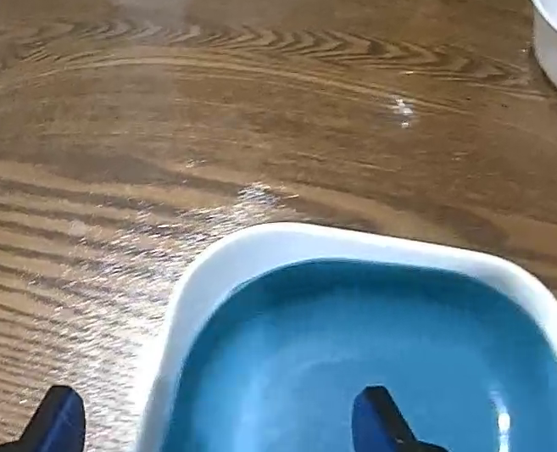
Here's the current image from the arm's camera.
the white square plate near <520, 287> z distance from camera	0.176 metres
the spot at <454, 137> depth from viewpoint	0.253 metres
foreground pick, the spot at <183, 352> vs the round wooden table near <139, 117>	the spot at <183, 352>
